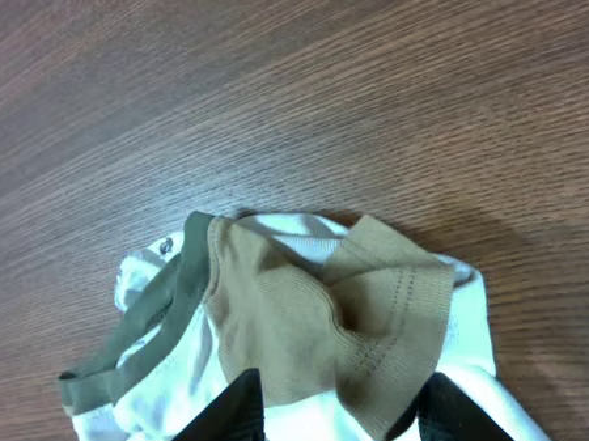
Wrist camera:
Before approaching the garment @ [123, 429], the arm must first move 11.6 centimetres to the left and 10.9 centimetres down.
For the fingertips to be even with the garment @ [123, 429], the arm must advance 8.1 centimetres.
